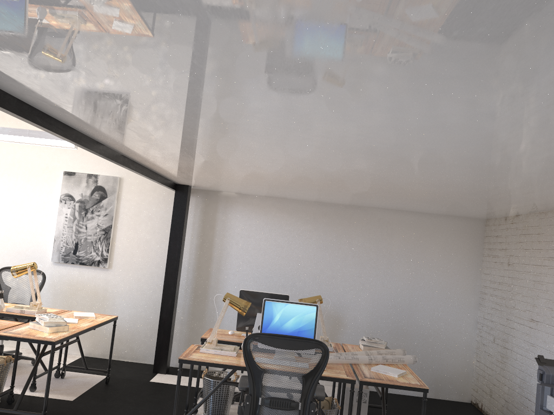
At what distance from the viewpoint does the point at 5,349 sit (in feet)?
19.7

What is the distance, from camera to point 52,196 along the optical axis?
627 cm

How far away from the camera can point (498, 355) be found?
530cm

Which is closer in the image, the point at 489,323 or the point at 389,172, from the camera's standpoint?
the point at 389,172

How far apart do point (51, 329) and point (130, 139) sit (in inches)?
75.8

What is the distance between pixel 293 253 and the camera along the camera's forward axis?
6.11 metres

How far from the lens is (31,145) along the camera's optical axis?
632 centimetres

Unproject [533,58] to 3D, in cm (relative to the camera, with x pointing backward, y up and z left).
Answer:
(-136, 44, -73)

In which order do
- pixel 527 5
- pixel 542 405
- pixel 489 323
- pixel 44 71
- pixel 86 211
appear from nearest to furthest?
1. pixel 527 5
2. pixel 44 71
3. pixel 542 405
4. pixel 489 323
5. pixel 86 211

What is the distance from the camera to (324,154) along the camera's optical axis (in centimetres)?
306

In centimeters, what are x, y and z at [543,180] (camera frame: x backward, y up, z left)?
(-310, 22, -173)

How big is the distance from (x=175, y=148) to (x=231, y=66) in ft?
5.98

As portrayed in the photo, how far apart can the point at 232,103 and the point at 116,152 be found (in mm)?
2031

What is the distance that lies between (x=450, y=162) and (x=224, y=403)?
3.01m

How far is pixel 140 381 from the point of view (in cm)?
535

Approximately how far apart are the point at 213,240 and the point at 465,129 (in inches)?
173

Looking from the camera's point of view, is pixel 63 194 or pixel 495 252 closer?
pixel 495 252

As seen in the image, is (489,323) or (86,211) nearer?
(489,323)

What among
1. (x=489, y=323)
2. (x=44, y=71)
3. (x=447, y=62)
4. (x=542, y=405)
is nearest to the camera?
(x=447, y=62)

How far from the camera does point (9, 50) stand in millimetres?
1764

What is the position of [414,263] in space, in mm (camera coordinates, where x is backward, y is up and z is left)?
(-6052, -613, -1730)

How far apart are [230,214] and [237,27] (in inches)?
191

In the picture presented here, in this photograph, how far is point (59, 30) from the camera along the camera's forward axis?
1.53 metres
